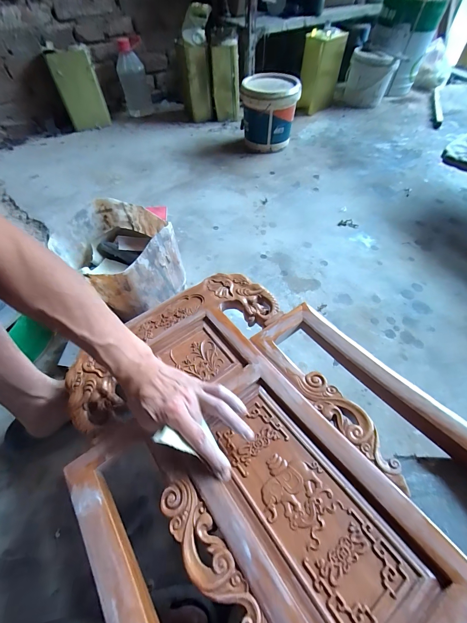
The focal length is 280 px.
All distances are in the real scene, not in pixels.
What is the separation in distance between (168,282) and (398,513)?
509mm

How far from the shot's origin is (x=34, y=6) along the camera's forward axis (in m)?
1.012

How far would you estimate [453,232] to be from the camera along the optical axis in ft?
2.579

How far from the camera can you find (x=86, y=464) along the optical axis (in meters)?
0.352

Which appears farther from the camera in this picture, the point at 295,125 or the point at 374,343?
the point at 295,125

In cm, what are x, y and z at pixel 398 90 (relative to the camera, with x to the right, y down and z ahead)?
(76.5, -102.7, 128.9)

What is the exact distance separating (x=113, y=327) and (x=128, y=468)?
27.9 centimetres

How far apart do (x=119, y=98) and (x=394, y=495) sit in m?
1.675

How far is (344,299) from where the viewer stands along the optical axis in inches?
26.36

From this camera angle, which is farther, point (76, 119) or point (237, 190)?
point (76, 119)

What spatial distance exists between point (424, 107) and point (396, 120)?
9.06 inches

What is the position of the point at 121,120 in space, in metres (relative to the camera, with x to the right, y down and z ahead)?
(-0.510, -0.871, 1.268)

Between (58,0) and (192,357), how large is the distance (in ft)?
4.949

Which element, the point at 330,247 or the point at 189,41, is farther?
the point at 189,41

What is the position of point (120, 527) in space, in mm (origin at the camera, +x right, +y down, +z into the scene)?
(-130, 249, 320)

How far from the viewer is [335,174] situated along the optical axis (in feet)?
3.165

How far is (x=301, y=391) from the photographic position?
386 millimetres

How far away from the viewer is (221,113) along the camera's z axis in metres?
1.296

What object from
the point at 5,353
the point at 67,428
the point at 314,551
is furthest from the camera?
the point at 67,428

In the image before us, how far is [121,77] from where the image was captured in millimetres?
1230

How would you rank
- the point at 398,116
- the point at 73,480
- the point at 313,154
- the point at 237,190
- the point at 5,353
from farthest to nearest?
the point at 398,116 → the point at 313,154 → the point at 237,190 → the point at 5,353 → the point at 73,480

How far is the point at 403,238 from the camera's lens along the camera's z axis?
0.776m

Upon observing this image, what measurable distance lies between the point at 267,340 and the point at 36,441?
1.485 feet
